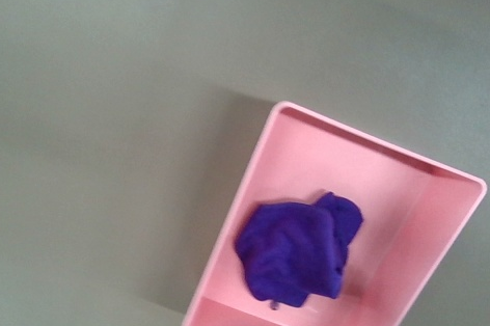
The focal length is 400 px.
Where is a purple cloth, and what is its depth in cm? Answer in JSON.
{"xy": [292, 246], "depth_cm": 52.9}
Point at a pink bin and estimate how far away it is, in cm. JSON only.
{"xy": [416, 200], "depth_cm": 52.8}
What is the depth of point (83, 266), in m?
0.610
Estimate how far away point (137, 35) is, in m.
0.491
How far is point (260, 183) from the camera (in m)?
0.540
